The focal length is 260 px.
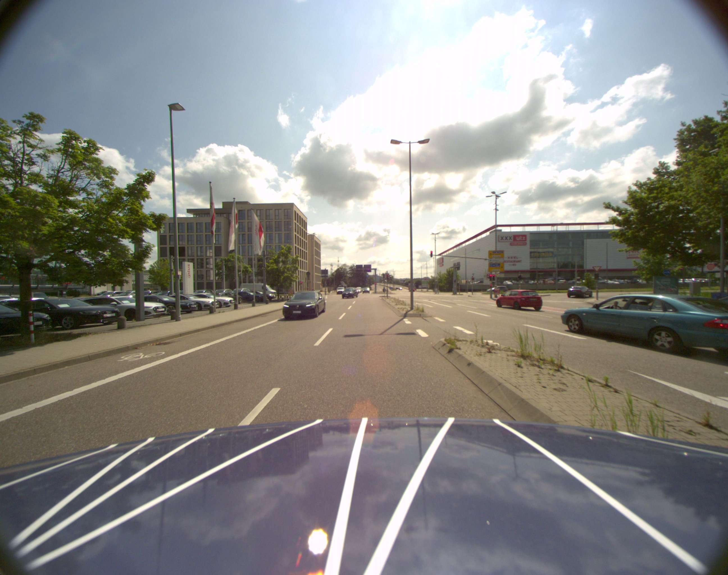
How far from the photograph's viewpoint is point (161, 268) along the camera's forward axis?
41792mm

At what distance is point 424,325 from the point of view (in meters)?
10.7

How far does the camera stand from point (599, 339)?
8419 mm

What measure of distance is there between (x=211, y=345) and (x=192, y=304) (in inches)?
457

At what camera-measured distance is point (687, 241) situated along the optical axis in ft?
73.7

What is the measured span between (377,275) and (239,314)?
44.6m

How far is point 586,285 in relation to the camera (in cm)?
6261

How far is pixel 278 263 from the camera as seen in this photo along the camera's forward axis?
32131mm

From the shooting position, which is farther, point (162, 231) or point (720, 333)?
point (162, 231)

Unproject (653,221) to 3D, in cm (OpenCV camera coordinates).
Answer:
(2369, -569, 2098)

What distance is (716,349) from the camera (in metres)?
5.27

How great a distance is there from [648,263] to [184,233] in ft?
407

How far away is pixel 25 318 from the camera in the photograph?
26.7ft

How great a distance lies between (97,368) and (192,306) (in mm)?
12954

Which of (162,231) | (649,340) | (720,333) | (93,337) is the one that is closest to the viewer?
(720,333)

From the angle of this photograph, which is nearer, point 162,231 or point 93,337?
point 93,337

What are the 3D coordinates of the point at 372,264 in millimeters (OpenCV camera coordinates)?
(1642, -5981, 60031)

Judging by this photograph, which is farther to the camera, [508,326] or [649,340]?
[508,326]

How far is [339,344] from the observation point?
7.64 metres

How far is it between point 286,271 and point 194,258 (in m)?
61.1

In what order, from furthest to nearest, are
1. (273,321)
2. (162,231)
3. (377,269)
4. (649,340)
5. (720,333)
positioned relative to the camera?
1. (377,269)
2. (273,321)
3. (162,231)
4. (649,340)
5. (720,333)

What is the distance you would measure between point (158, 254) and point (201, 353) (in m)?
89.2

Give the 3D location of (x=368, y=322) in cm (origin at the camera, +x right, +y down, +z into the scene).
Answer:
(16, 152, 1198)
